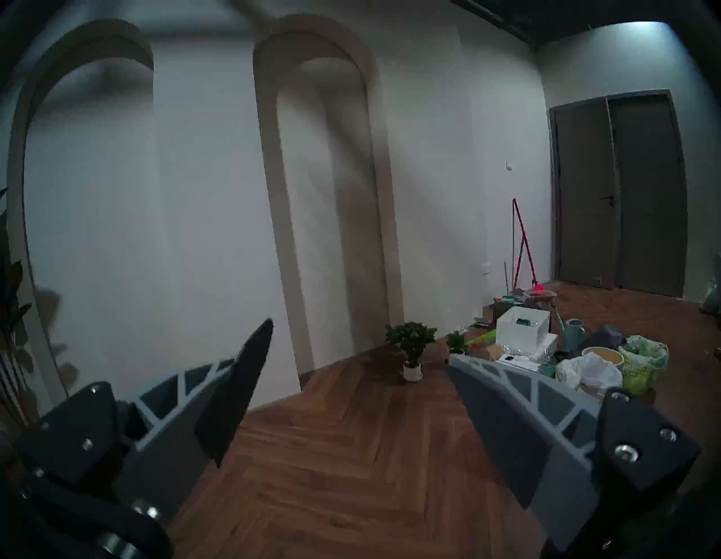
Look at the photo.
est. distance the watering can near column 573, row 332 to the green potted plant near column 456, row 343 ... 74cm
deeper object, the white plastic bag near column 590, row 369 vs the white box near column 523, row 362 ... the white box
